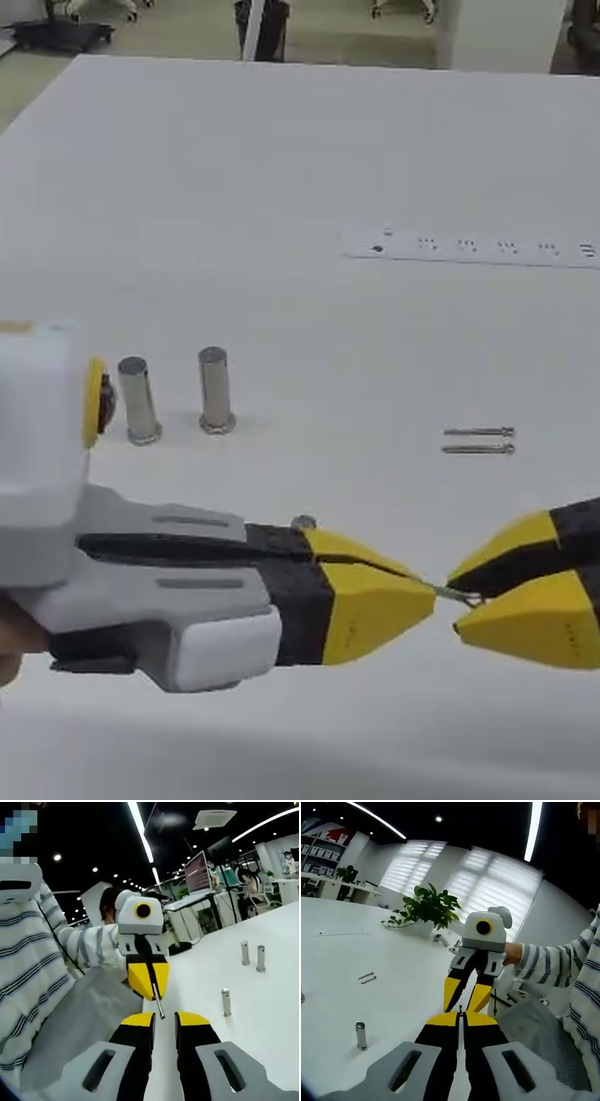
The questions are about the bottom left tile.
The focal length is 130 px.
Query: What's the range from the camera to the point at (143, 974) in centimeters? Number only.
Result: 13.8
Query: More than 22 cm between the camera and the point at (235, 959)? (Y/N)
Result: Y
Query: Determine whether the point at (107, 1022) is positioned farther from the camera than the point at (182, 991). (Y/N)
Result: N
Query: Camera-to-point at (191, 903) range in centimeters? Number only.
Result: 61.3
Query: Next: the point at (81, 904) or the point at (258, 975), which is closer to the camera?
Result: point at (258, 975)
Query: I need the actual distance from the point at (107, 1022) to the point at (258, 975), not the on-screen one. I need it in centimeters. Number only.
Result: 36.4
